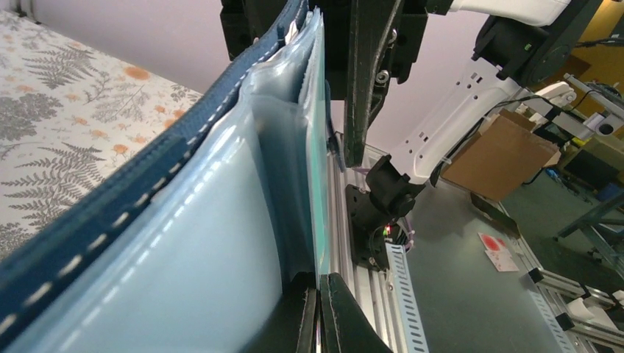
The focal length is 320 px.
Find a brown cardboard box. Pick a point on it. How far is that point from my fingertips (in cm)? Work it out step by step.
Where the fingertips would meet: at (319, 290), depth: about 9.5 cm
Brown cardboard box: at (505, 154), depth: about 86.8 cm
Ahead = object depth - fingertip depth = 86.8 - 9.5 = 77.3 cm
Right of the fingertips: about 52.7 cm
Down from the fingertips: about -9.4 cm
Straight-line distance = sqrt(ahead^2 + right^2 + down^2) = sqrt(77.3^2 + 52.7^2 + (-9.4)^2) = 94.0 cm
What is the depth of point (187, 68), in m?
0.735
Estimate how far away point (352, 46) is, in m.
0.115
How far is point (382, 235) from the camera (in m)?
0.601
